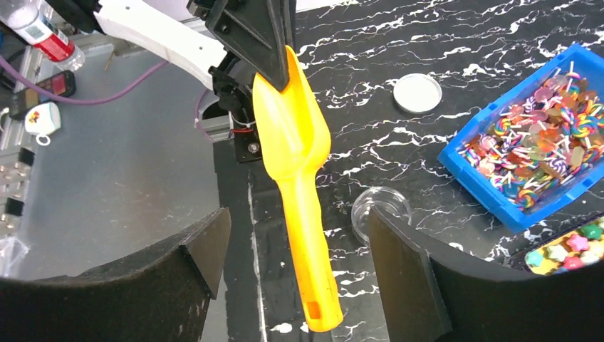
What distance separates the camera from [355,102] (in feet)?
1.917

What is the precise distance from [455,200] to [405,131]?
145 mm

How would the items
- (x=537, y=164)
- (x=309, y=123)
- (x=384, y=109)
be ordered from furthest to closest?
(x=384, y=109) > (x=537, y=164) > (x=309, y=123)

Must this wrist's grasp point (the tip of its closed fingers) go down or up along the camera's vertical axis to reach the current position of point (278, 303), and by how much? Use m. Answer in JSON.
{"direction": "down", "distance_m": 0.175}

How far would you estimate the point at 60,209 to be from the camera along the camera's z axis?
57.4 centimetres

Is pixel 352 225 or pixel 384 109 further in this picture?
pixel 384 109

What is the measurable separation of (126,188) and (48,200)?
0.162 metres

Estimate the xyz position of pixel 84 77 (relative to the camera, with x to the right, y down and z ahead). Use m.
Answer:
(-0.506, -0.225, 0.708)

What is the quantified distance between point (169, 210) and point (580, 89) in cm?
67.9

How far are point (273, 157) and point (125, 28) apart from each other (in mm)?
362

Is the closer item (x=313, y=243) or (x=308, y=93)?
(x=313, y=243)

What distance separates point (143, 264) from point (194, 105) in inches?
23.73

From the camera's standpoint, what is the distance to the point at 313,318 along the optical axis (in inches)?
8.45

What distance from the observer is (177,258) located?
8.7cm

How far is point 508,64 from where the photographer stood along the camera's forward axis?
57.5 cm

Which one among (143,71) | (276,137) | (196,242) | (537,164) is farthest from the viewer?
(143,71)

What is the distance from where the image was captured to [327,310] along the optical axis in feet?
0.689

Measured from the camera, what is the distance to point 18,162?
1.996 feet

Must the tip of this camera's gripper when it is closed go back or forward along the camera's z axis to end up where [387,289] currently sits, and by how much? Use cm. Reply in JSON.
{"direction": "back", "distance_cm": 3.4}

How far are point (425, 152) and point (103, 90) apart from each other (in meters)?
0.689

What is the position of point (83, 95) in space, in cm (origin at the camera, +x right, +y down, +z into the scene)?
(-49.0, -17.5, 68.4)

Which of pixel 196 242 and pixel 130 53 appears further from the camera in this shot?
pixel 130 53

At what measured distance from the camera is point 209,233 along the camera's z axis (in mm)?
116

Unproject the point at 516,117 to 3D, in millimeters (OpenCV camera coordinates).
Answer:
(328, -86, 469)

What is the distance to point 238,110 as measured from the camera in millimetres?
523

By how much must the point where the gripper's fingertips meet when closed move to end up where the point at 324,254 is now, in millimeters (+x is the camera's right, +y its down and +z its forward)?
(18, 39, 76)

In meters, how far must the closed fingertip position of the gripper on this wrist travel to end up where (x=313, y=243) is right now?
0.079
